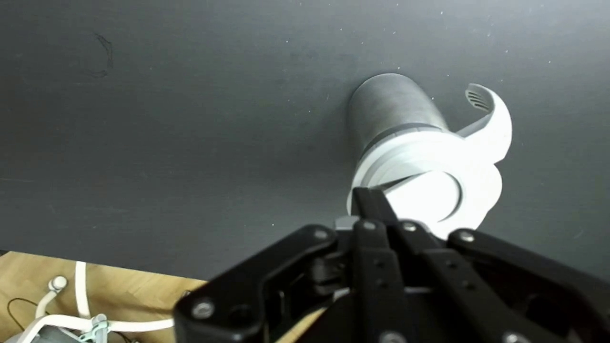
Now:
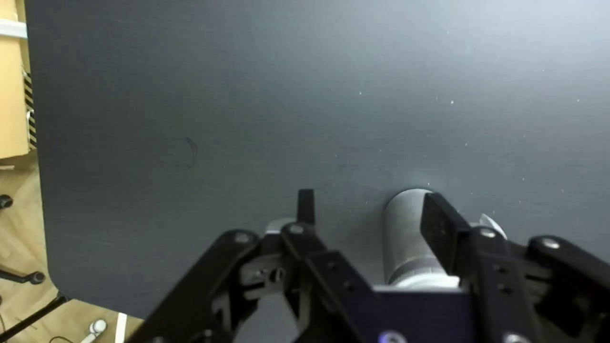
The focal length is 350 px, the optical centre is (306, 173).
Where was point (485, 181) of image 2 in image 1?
[463, 58]
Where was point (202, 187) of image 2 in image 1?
[127, 98]
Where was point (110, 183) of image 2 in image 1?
[8, 104]
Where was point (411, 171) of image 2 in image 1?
[378, 53]
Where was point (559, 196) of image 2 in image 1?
[544, 69]
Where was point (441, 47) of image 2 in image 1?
out of view
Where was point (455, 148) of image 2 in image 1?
[429, 19]
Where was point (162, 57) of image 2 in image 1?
out of view
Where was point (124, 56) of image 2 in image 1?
out of view
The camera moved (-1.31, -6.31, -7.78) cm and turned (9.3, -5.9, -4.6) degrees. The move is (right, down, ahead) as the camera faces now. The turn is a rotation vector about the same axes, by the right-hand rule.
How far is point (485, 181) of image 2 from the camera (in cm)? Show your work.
Match in image 1: (463, 58)
Lens distortion: small
With the camera's turn undone = (463, 58) rotated by (-9.3, 5.9, 4.6) degrees = (508, 128)
Shift in y = 128 - 181 = -53 px
Pixels from centre = 128 - 173 = -45 px
Depth = (focal length * move down - pixels from centre * move ahead) / shift = (350 * (-6.31) - (-45) * (-7.78)) / (-53) = (-2208.5 - 350.1) / (-53) = -2558.6 / (-53) = 48.3 cm
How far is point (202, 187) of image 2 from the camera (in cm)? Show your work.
Match in image 1: (127, 98)
Lens distortion: small
With the camera's turn undone = (127, 98) rotated by (-9.3, 5.9, 4.6) degrees = (178, 146)
Shift in y = 146 - 187 = -41 px
Pixels from centre = 146 - 173 = -27 px
Depth = (focal length * move down - pixels from centre * move ahead) / shift = (350 * (-6.31) - (-27) * (-7.78)) / (-41) = (-2208.5 - 210.06) / (-41) = -2418.56 / (-41) = 59.0 cm
